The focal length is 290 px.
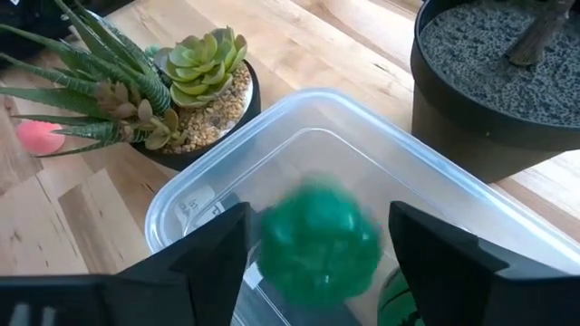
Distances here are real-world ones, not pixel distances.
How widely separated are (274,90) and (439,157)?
18.4 cm

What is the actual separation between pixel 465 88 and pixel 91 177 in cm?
29.6

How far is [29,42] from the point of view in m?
0.344

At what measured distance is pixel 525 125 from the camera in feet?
0.421

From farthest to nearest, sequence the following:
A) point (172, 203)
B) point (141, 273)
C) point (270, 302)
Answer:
point (270, 302) → point (172, 203) → point (141, 273)

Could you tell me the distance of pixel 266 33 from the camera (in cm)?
32.9

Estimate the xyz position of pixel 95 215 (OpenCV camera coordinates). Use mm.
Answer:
(-165, 42, 239)

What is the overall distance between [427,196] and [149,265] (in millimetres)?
132

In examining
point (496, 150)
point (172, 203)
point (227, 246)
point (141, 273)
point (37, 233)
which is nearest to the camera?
point (141, 273)

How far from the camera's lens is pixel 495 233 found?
0.130 metres

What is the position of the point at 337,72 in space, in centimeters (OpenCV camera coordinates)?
(4.1, -8.9, 28.8)

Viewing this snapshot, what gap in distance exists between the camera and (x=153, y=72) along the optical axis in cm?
18.1

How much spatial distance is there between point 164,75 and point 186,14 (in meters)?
0.212

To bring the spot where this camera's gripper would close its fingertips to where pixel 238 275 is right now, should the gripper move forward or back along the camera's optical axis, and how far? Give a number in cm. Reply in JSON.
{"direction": "back", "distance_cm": 1.8}

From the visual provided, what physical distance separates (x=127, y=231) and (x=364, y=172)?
0.188 m

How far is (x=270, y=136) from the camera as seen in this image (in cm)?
16.3

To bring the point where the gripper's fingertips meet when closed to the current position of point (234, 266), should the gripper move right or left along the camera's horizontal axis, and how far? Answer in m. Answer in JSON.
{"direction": "left", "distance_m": 0.029}

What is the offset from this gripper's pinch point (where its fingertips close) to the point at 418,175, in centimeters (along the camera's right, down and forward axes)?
(5.1, -1.3, 3.9)

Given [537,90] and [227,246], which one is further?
[537,90]

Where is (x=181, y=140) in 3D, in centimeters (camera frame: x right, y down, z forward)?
(-7.5, -1.5, 19.3)

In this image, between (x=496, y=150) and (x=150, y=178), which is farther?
(x=150, y=178)

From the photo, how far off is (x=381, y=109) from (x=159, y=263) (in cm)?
23.6

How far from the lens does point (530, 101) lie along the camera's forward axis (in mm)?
150

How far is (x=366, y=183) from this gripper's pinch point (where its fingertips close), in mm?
80

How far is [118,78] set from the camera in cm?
16.4

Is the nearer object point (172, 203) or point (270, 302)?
point (172, 203)

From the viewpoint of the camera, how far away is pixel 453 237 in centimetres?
7.4
